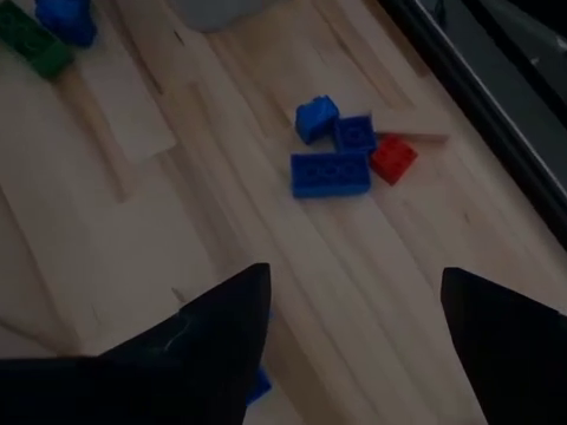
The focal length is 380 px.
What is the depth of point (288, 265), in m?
0.313
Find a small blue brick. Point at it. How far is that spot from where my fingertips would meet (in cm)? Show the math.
Where the fingertips would meet: pixel (361, 279), depth ≈ 10.9 cm
Small blue brick: pixel (330, 175), depth ≈ 31.6 cm
Forward = object depth − fingertip depth = 31.6 − 10.9 = 20.7 cm
Right of the fingertips ≈ -0.6 cm
Down from the fingertips ≈ -5.1 cm
Straight-line distance = √(forward² + right² + down²) = √(20.7² + (-0.6)² + (-5.1)²) = 21.3 cm
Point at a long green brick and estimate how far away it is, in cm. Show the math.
Position in the image: (15, 28)
Edges: (15, 51), (38, 25)
Apparent size = √((38 − 15)² + (51 − 25)²) = 35 px
True size ≈ 2.8 cm
Depth = focal length × true size / apparent size = 380 × 2.8 / 35 = 30.4 cm
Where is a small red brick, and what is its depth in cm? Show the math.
Position in the image: (393, 158)
Edges: (377, 174), (404, 143)
Apparent size = √((404 − 377)² + (174 − 143)²) = 41 px
True size ≈ 3.6 cm
Depth = focal length × true size / apparent size = 380 × 3.6 / 41 = 33.4 cm
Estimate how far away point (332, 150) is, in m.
0.346
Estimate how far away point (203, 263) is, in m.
0.304
